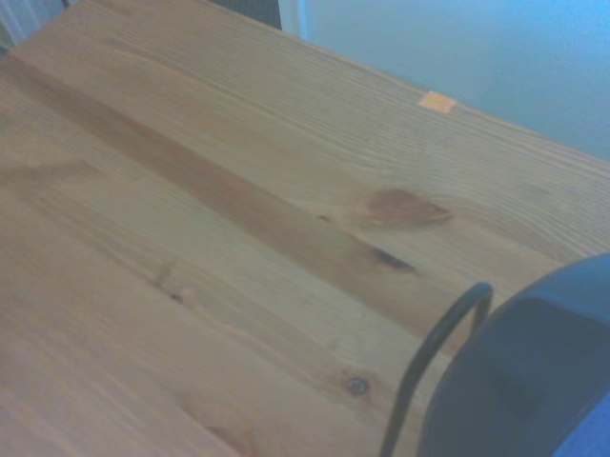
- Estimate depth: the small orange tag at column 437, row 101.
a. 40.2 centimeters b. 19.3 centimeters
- a. 40.2 centimeters
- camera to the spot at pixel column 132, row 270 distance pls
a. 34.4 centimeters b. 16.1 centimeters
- a. 34.4 centimeters
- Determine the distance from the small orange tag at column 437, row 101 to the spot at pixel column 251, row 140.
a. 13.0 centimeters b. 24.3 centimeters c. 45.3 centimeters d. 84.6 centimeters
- a. 13.0 centimeters
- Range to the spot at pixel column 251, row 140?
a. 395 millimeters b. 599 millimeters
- a. 395 millimeters
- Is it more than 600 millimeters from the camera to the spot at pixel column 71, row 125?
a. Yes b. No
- b. No
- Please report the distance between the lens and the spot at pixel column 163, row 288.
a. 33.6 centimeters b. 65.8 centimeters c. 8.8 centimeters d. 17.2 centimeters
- a. 33.6 centimeters
